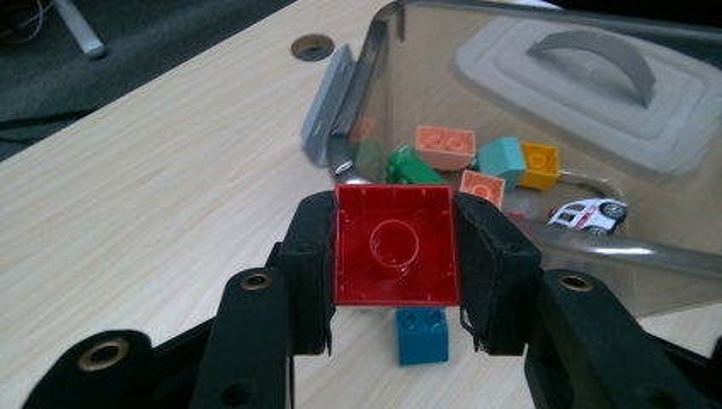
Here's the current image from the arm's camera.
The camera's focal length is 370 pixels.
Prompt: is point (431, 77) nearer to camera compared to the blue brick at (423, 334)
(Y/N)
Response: N

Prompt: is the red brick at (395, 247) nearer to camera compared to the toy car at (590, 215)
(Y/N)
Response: Y

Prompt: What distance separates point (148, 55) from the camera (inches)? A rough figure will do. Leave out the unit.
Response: 55

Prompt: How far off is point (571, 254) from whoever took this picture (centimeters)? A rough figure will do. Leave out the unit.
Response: 15

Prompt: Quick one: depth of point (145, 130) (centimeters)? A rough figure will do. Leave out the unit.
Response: 36

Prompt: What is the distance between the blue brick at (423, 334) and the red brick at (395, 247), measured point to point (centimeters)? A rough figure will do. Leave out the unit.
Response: 14

